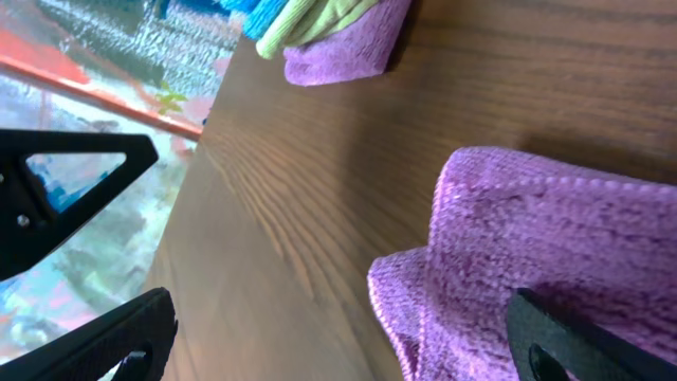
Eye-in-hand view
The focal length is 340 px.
The green cloth at (311, 19) - up or down from the tool axis in the wrist image?
Answer:
In the gripper's camera frame, the direction toward the green cloth at (311, 19) is up.
Need the left-right offset of the green cloth at (311, 19) wrt the fingertips. Roughly is fine.
Answer:
The left-right offset of the green cloth at (311, 19) with respect to the end effector is 2 cm left.
What's the along-axis gap between the gripper tips and the green cloth at (311, 19)? Roughly is fine.
Answer:
The remaining forward travel before the fingers are even with the green cloth at (311, 19) is 24 cm.
